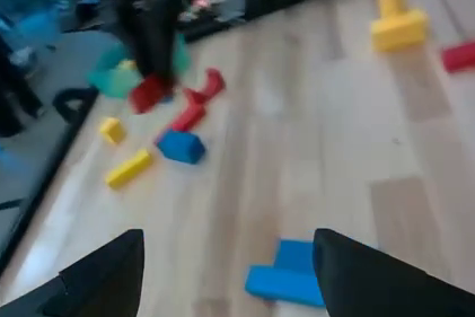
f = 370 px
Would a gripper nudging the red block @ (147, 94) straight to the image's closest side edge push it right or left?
left
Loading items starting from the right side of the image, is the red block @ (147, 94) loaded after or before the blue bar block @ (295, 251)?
after
